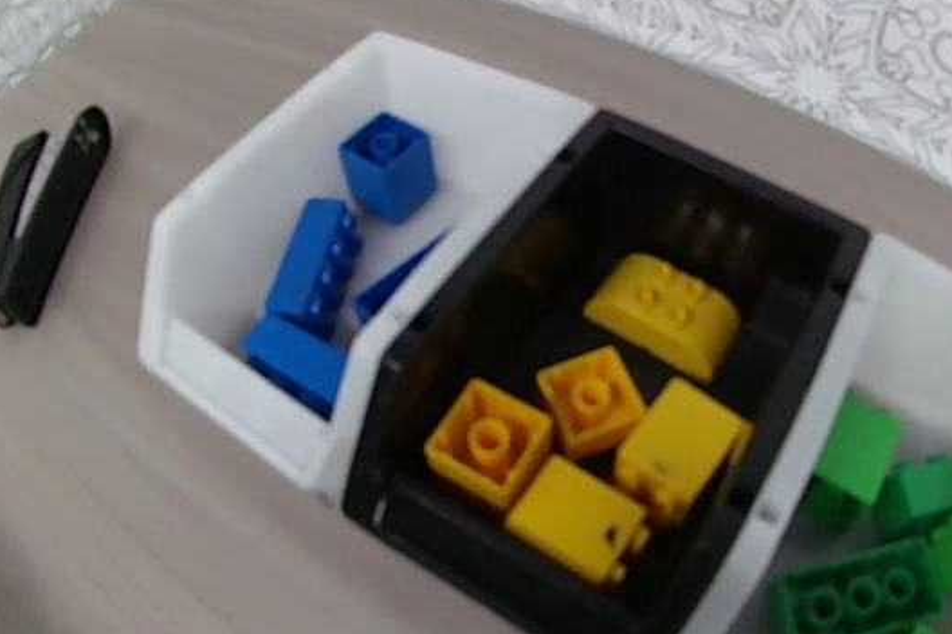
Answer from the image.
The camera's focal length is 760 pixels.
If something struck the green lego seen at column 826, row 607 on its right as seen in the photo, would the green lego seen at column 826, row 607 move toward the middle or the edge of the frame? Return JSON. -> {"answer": "the middle"}
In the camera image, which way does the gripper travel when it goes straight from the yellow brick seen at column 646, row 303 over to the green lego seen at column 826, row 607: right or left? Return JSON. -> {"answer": "right"}
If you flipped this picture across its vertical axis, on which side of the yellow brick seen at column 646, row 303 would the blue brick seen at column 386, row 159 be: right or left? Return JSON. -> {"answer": "right"}
